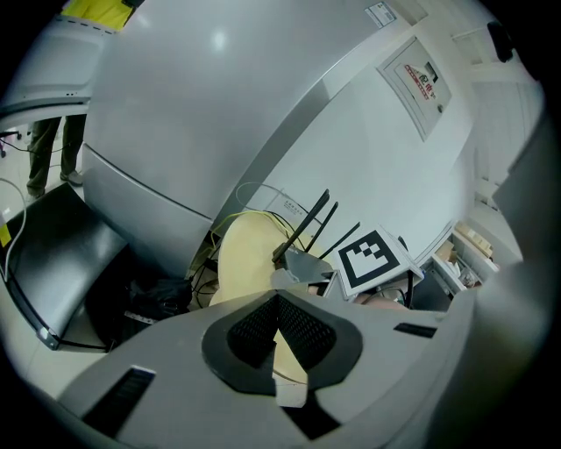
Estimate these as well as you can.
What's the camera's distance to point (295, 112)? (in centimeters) 61.4 centimeters.
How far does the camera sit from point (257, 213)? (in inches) 18.8 inches.
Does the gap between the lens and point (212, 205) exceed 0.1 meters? Yes.
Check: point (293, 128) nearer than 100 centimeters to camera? Yes.
